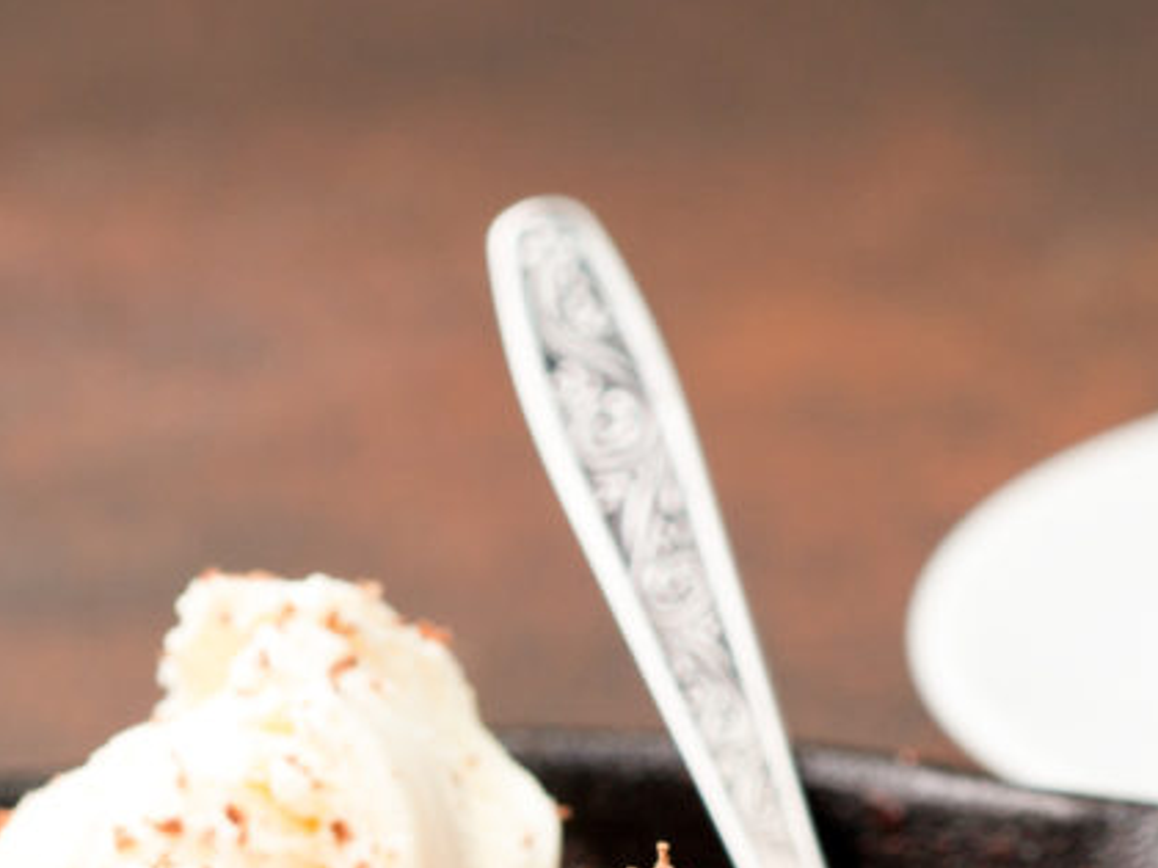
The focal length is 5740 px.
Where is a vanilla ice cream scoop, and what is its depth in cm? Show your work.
Pixel: (288, 778)
Edges: (9, 811), (505, 753)
Span in pixels = √((505 - 9)² + (811 - 753)²) = 499 px
Physical span ≈ 4.0 cm
Distance from the camera = focal length · physical span / span in pixels = 5740 · 4.0 / 499 = 46.0 cm
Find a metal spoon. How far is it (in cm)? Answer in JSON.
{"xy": [682, 588], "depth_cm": 47.9}
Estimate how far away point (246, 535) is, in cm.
68.8
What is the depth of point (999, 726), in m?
0.569
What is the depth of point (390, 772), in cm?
45.3
